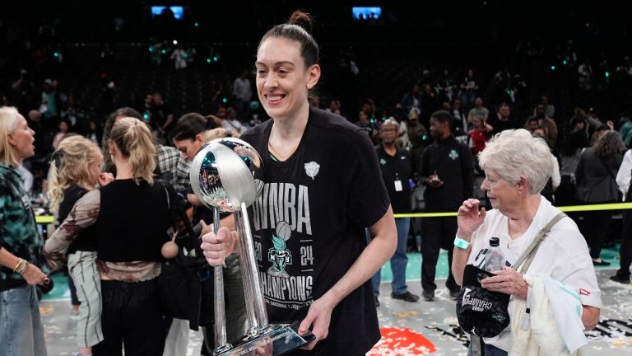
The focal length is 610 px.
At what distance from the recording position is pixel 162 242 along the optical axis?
339 cm

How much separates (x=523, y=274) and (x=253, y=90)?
14.5 metres

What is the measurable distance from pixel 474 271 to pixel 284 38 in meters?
1.16

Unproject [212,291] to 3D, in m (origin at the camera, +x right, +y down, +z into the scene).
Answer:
(-0.59, 0.65, 3.51)

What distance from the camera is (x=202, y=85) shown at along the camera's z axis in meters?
17.6

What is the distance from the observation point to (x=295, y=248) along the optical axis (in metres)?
1.95

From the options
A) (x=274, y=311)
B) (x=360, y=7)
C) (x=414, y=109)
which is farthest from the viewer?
(x=360, y=7)

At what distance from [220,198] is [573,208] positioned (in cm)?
520

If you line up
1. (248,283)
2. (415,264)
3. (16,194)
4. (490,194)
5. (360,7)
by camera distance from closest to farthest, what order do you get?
(248,283) < (490,194) < (16,194) < (415,264) < (360,7)

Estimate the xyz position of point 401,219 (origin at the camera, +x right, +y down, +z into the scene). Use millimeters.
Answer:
(859, 419, 6191)

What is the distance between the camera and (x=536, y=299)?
2.22 m

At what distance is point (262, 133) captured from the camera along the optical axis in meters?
2.10

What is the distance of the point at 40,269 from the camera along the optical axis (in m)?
3.37

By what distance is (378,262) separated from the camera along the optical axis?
1918 millimetres

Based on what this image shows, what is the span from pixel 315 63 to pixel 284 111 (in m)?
0.22

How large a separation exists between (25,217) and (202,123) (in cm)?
159

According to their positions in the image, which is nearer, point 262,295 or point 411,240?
point 262,295

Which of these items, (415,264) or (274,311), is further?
(415,264)

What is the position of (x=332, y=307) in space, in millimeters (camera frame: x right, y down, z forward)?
(47, 376, 1781)

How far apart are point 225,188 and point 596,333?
4279mm

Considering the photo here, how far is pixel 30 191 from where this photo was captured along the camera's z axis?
7.83 metres

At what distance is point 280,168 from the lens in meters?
1.97
